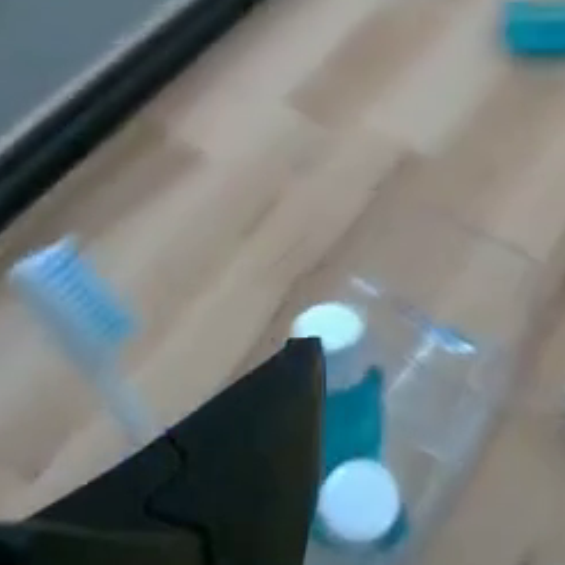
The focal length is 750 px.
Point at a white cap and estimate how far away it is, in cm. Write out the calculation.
Position in the image: (359, 508)
Opposite edges: (359, 460), (359, 543)
Span in the image = 543 − 460 = 83 px
Actual span ≈ 2.3 cm
Depth = focal length × actual span / span in the image = 750 × 2.3 / 83 = 20.8 cm
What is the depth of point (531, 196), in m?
0.388
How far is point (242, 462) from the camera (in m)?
0.070
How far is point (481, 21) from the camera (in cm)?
44.9
